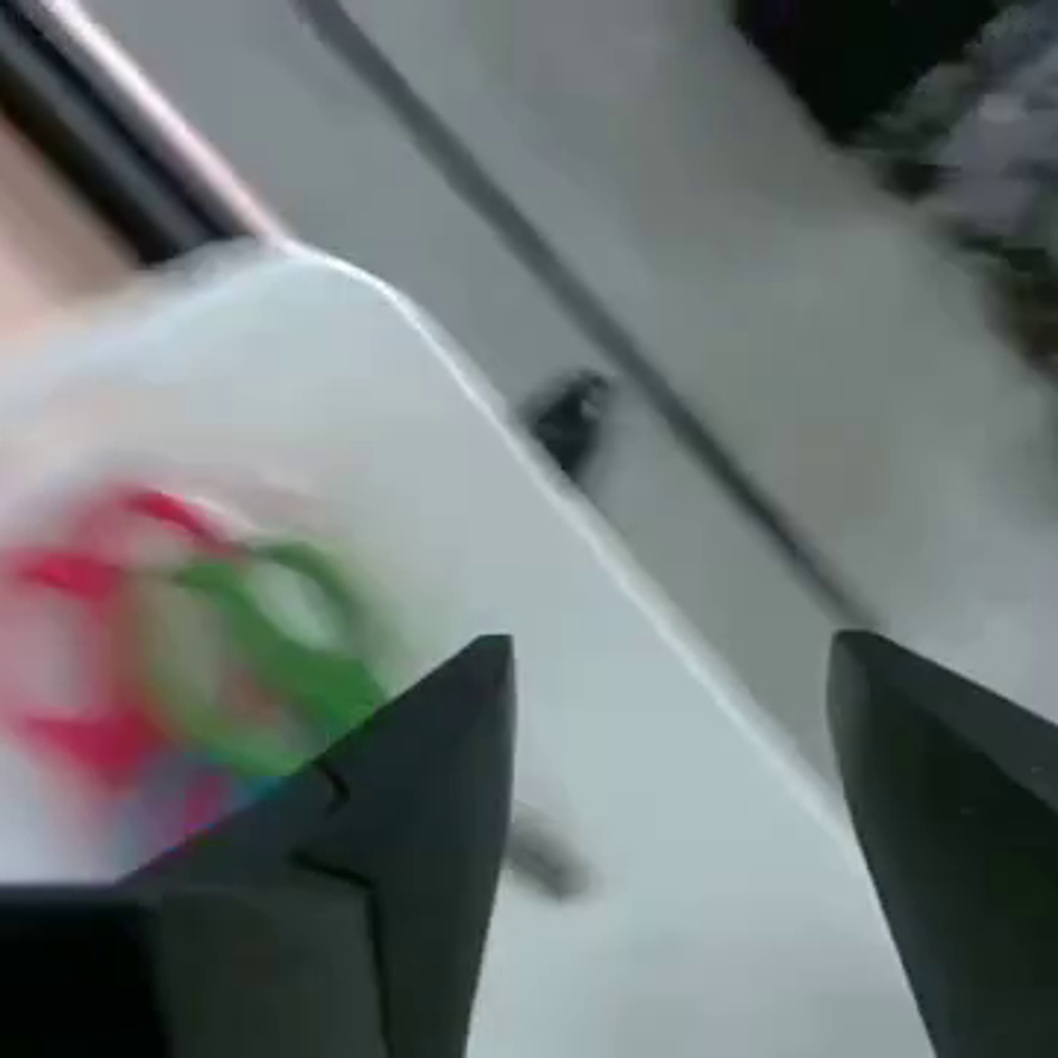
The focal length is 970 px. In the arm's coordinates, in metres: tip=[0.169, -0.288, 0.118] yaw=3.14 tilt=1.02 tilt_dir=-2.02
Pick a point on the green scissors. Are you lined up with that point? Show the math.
Green scissors: at (310, 671)
Spot straight below the gripper: (295, 865)
Gap right in the image ≈ -0.008 m
Gap up in the image ≈ 0.036 m
Image right, in the arm's axes = (cos(yaw), sin(yaw)) = (cos(3.14), sin(3.14)) = (-1.000, 0.002)
Image up, in the arm's axes = (-sin(yaw), cos(yaw)) = (-0.002, -1.000)
Move = gap right * image right + gap up * image up = -0.008 * (-1.000, 0.002) + 0.036 * (-0.002, -1.000) = (0.008, -0.036) m
Goal = tip + move = (0.169, -0.288) + (0.008, -0.036) = (0.177, -0.324) m
Length of the move = sqrt(0.008^2 + (-0.036)^2) = 0.037 m
Lined up (within 0.02 m)? 0.037 >= 0.02, so no
